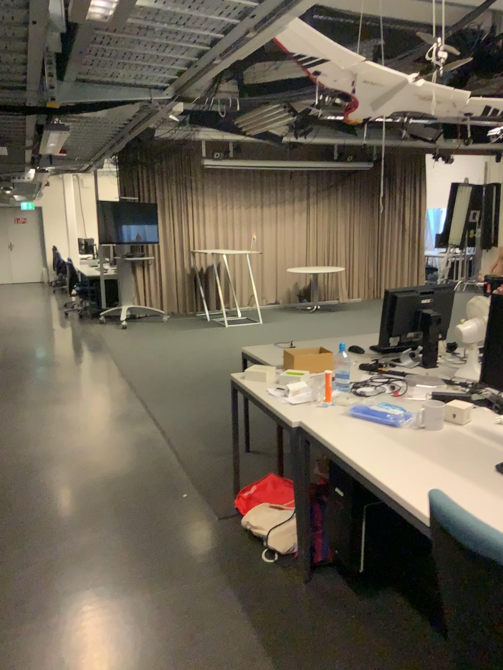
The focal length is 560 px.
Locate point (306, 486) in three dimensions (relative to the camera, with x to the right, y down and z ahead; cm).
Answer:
(23, 66, 233)

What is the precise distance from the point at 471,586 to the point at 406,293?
2.13 meters

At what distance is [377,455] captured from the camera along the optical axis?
1.97m

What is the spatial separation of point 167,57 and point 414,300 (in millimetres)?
1806

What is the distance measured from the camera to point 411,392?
2.61m

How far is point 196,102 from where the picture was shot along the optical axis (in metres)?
2.76

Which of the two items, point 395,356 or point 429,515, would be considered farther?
point 395,356

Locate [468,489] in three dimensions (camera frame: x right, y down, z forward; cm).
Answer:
(68, 50, 174)

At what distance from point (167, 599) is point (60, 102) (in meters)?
2.25

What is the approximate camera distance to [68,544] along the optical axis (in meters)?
2.71

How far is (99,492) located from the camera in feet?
10.6

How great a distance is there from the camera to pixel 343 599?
230 cm

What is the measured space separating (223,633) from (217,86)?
7.46ft

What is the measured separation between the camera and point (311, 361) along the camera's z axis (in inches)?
123

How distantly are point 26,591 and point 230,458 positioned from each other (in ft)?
4.61

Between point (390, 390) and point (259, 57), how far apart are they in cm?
156

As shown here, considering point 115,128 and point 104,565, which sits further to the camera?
point 115,128

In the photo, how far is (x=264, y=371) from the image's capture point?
298 centimetres

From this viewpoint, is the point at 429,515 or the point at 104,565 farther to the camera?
the point at 104,565

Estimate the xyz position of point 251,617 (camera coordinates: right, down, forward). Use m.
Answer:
(0.00, 1.15, 2.22)

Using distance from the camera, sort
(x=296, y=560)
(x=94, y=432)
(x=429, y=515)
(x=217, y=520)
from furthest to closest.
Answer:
(x=94, y=432)
(x=217, y=520)
(x=296, y=560)
(x=429, y=515)

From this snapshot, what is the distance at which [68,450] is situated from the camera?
3.84 metres

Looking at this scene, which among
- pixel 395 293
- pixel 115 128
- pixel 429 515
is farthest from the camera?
pixel 115 128
